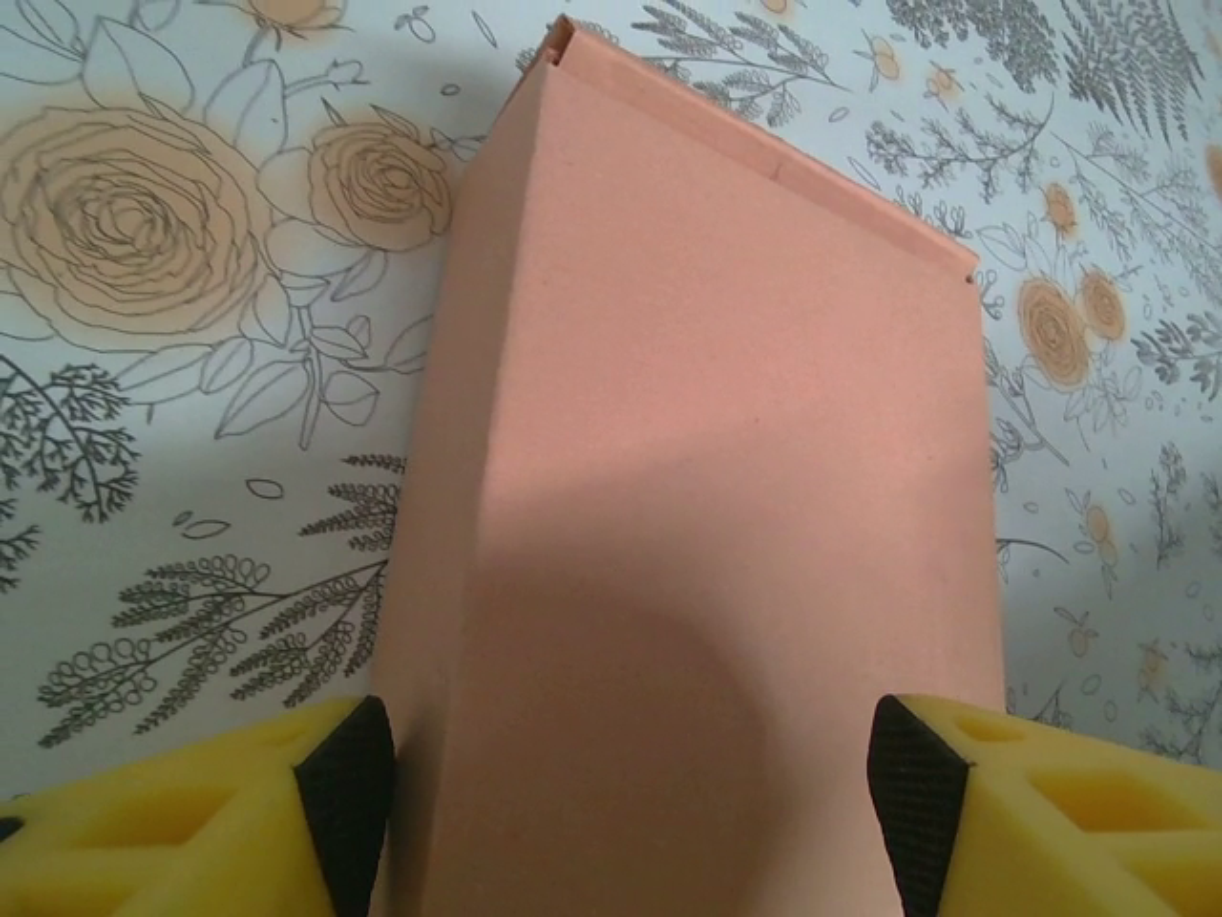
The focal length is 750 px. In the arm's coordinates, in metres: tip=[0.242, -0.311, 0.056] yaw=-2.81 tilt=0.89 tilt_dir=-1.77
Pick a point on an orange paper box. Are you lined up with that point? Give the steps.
Orange paper box: at (697, 511)
Where the gripper would land if lowered vertically: (624, 731)
Gap right in the picture ≈ 0.012 m
Gap up in the picture ≈ 0.030 m
Picture right, in the arm's axes = (cos(yaw), sin(yaw)) = (cos(-2.81), sin(-2.81)) = (-0.946, -0.326)
Picture up, in the arm's axes = (-sin(yaw), cos(yaw)) = (0.326, -0.946)
Move = gap right × picture right + gap up × picture up = 0.012 × (-0.946, -0.326) + 0.030 × (0.326, -0.946) = (-0.002, -0.032) m
Target = tip + move = (0.242, -0.311) + (-0.002, -0.032) = (0.240, -0.343) m
Distance to move = √((-0.002)² + (-0.032)²) = 0.032 m
Lined up (within 0.02 m)? 0.032 ≥ 0.02, so no
